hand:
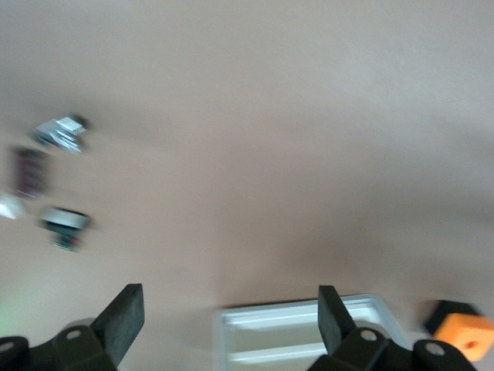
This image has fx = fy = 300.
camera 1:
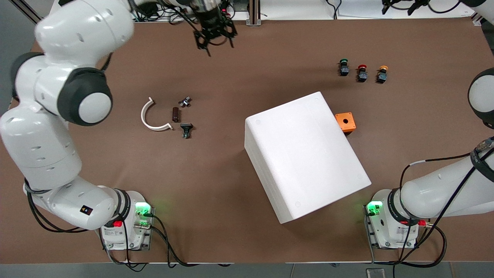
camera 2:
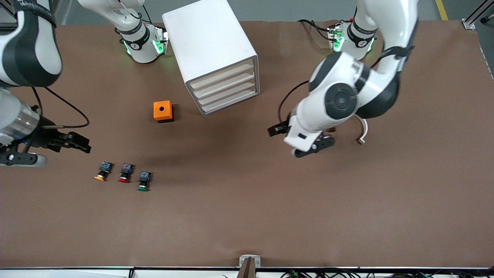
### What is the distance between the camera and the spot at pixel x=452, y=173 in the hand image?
450 millimeters.

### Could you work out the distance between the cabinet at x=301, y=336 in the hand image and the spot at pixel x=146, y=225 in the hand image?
330 millimeters.

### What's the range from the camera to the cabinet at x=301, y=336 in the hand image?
528 millimeters.

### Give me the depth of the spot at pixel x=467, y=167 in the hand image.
448 millimeters.

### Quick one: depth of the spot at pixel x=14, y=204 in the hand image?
411 millimeters.

